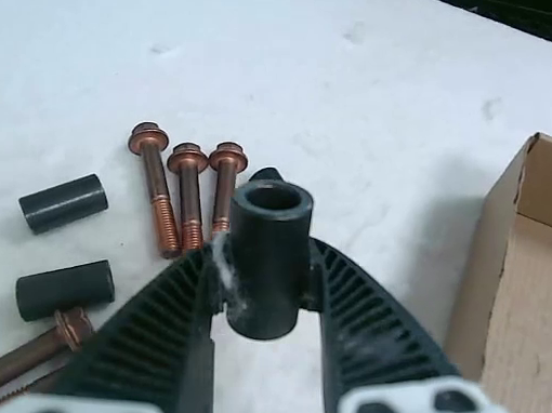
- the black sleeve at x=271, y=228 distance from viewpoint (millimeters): 118
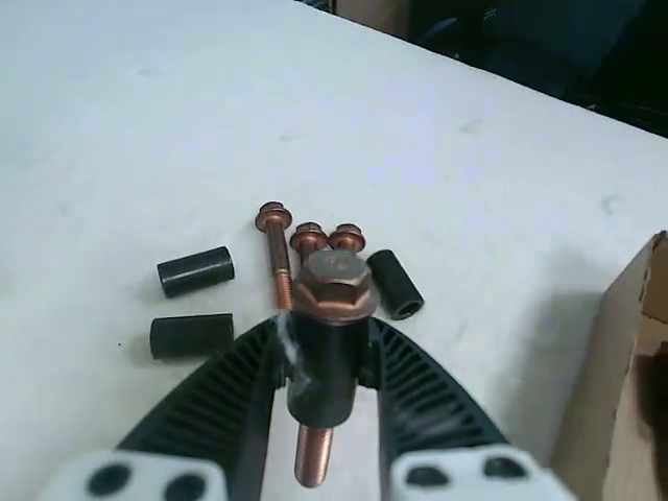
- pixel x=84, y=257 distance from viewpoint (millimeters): 238
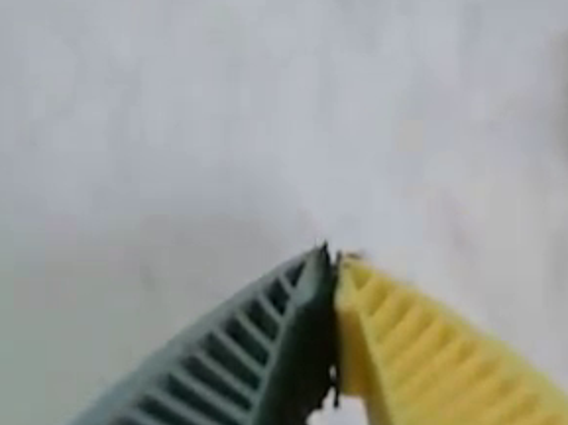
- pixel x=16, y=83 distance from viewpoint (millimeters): 157
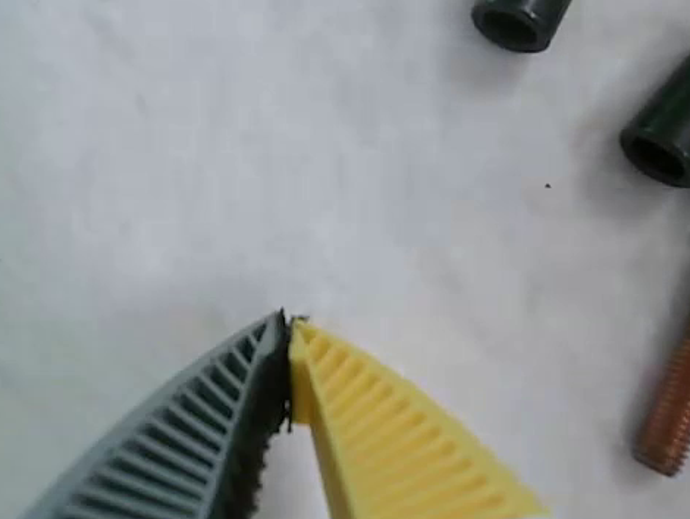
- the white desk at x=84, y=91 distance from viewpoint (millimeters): 155
